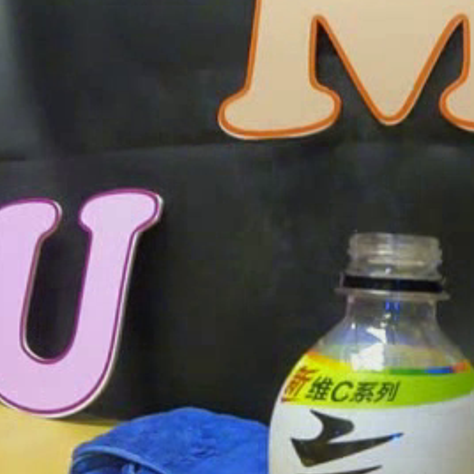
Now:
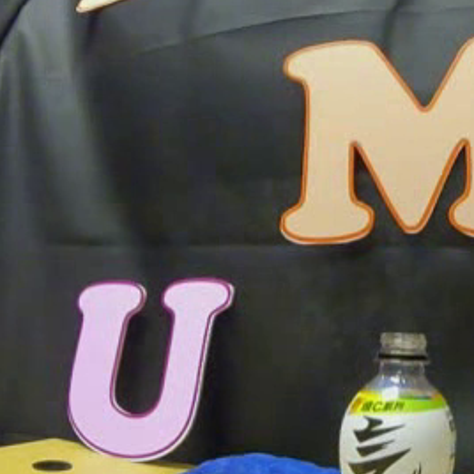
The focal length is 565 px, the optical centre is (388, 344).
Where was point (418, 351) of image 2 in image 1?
[424, 273]
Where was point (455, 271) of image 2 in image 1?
[445, 175]
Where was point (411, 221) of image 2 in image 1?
[389, 110]
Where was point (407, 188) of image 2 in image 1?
[385, 70]
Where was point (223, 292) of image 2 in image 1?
[150, 204]
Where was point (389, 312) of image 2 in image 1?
[358, 224]
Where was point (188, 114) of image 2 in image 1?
[119, 0]
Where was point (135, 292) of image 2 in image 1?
[49, 211]
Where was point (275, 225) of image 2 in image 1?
[214, 118]
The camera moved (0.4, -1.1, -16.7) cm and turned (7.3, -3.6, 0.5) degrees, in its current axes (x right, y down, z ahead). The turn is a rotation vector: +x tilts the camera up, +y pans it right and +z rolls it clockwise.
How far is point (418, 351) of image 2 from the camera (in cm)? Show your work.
Match in image 1: (424, 273)
Lens distortion: too large to triangulate
Estimated depth ~ 32.6 cm
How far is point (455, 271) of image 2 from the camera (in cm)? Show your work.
Match in image 1: (445, 175)
Lens distortion: too large to triangulate
Estimated depth ~ 68.4 cm
